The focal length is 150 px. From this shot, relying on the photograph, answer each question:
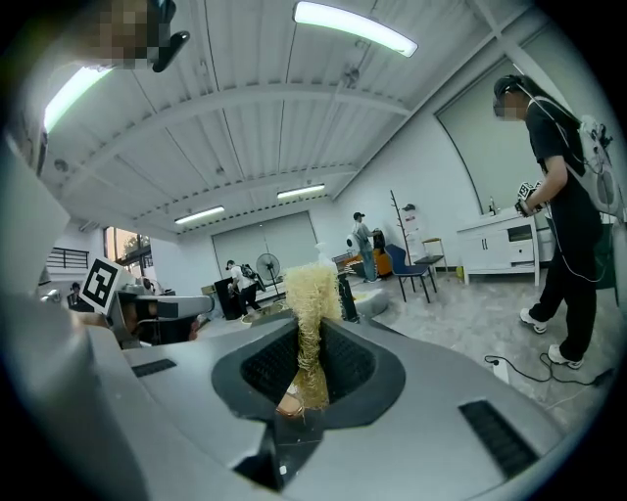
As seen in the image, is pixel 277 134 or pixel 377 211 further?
pixel 377 211

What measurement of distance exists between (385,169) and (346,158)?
0.947 meters

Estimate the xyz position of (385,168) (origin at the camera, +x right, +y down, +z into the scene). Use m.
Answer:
(1.576, -1.682, 2.791)

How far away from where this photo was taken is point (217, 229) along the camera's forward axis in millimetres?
4139

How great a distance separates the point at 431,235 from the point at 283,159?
3.101 meters

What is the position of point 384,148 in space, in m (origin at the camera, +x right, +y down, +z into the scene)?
(1.528, -2.090, 2.618)

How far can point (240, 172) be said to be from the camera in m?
2.546

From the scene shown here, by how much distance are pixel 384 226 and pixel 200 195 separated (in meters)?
4.215

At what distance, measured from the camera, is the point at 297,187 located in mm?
3911

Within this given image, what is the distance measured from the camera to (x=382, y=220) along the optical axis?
129.62 inches

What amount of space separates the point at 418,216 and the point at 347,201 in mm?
2427

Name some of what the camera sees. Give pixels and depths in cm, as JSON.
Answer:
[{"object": "scrubber", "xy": [311, 294], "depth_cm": 9.9}]

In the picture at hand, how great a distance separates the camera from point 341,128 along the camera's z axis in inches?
84.64

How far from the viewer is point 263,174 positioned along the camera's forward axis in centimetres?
290.8

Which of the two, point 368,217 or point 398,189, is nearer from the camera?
point 398,189

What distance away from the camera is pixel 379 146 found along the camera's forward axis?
2.572 m

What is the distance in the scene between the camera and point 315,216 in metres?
4.738

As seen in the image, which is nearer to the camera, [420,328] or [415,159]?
[420,328]
